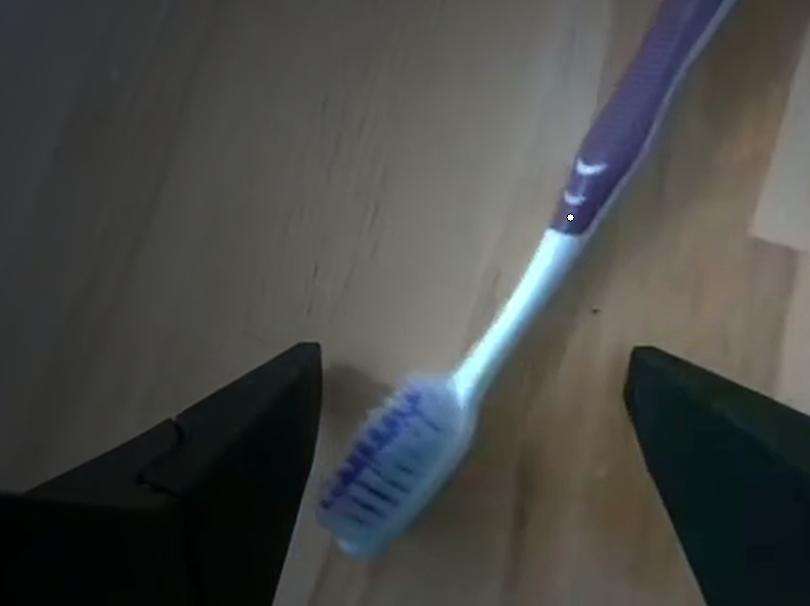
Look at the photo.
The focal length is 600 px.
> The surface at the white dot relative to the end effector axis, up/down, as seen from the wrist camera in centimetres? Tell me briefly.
Should be 3.0 cm up.
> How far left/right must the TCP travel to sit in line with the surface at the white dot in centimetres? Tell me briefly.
Maybe 1.5 cm to the right.
